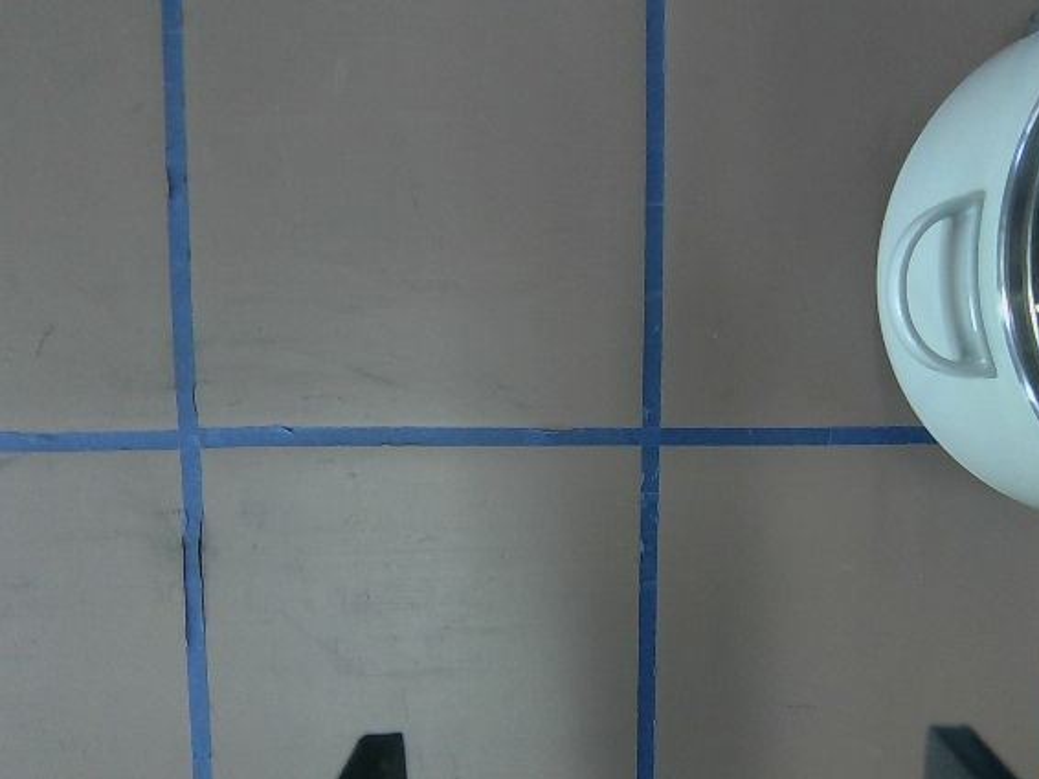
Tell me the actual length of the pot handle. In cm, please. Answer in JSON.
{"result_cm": 6.4}

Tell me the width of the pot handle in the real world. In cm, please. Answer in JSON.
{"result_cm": 3.7}

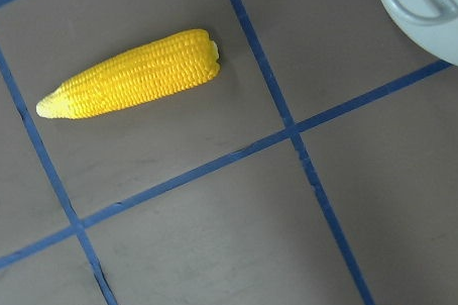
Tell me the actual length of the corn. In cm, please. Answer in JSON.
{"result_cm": 18.7}

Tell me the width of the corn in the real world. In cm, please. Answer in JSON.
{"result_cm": 4.9}

